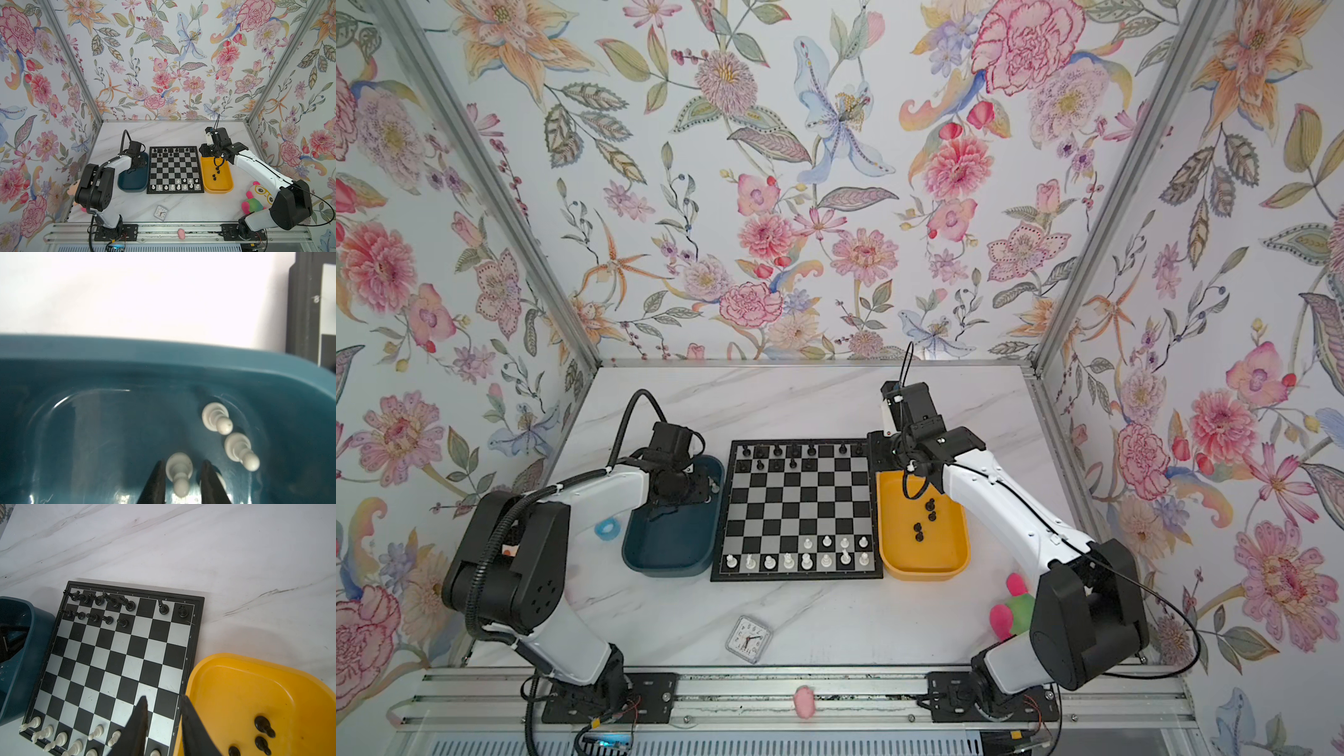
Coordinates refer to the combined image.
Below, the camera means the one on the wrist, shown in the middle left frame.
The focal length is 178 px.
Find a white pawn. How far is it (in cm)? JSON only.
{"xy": [178, 470], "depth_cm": 10.0}
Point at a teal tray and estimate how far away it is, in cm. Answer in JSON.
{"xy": [125, 348], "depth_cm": 4.4}
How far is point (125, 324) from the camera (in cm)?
10.9
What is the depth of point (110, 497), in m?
0.104
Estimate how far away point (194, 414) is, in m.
0.108
